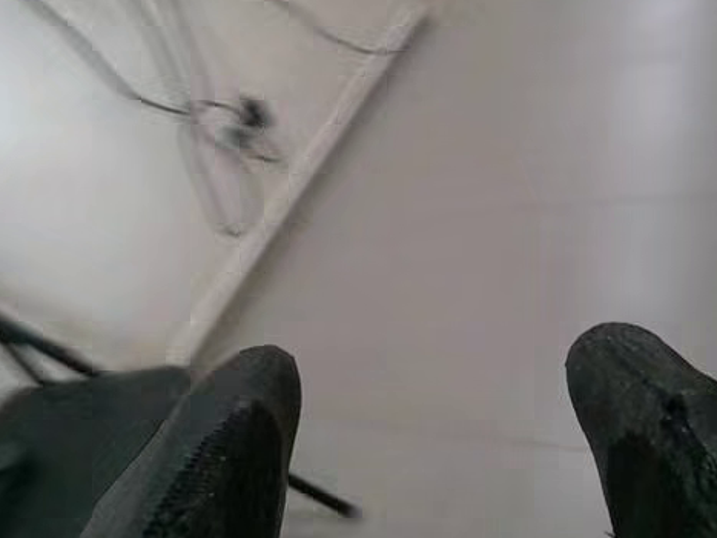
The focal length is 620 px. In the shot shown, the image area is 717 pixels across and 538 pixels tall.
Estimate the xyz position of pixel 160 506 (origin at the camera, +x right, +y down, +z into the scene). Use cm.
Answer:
(-2.0, 2.4, 6.2)

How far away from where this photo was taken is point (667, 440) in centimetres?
6.9

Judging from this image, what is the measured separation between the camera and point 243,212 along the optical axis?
138.2 centimetres

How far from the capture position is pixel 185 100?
1256mm

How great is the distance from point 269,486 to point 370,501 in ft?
3.012

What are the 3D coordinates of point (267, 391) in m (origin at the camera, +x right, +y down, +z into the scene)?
(-0.012, 0.016, 0.083)

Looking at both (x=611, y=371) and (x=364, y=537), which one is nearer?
(x=611, y=371)

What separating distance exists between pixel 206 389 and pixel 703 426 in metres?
0.061

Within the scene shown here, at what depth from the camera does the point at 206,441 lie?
0.070m

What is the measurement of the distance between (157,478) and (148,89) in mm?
1234

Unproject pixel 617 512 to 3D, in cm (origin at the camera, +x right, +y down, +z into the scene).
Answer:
(3.5, 3.3, 8.1)

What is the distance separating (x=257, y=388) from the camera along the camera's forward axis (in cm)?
8.2

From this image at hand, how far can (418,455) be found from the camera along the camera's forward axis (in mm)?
954

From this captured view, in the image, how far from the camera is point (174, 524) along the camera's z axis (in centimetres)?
6.0

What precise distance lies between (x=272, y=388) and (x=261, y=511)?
1.6cm

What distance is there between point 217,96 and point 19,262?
53.7 cm

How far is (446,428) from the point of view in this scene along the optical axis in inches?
37.89

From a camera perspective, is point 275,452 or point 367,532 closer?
point 275,452

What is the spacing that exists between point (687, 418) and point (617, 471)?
0.056 feet

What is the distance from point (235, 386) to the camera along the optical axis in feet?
0.269

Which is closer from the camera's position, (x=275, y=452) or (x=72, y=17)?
(x=275, y=452)
